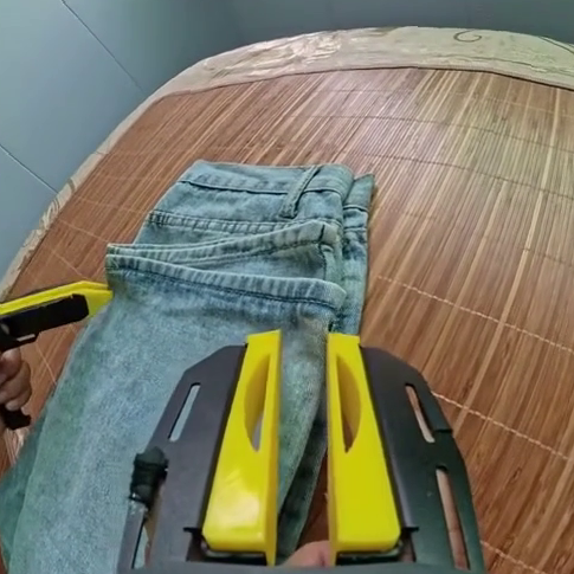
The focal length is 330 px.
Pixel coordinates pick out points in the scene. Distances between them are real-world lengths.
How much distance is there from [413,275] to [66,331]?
1.374ft

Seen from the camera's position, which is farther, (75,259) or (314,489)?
(75,259)

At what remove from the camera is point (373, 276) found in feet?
0.800

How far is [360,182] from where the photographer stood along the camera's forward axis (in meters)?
0.288

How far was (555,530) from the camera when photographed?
10.7 cm

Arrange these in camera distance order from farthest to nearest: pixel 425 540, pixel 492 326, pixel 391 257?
pixel 391 257 > pixel 492 326 > pixel 425 540

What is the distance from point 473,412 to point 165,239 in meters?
0.308

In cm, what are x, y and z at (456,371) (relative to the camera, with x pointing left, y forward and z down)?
(-10.4, 18.2, 4.8)

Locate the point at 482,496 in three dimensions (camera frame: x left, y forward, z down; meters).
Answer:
(-0.108, 0.137, 0.110)

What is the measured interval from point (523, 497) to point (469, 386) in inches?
2.90

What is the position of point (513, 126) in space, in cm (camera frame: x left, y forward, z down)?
(-21.7, 26.9, -17.1)

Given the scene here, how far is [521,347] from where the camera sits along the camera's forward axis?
0.561 ft

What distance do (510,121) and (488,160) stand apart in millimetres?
73

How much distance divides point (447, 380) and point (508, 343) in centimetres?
4.6

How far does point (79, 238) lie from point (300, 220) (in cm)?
47.3

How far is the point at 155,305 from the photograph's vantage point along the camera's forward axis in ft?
0.956

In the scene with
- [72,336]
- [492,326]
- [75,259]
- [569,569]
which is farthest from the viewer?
[75,259]

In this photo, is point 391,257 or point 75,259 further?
point 75,259

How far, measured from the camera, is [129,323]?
0.298 meters

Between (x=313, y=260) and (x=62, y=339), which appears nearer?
(x=313, y=260)

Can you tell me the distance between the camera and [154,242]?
0.333m

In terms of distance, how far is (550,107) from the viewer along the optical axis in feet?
0.858

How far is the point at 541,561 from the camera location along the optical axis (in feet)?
0.331
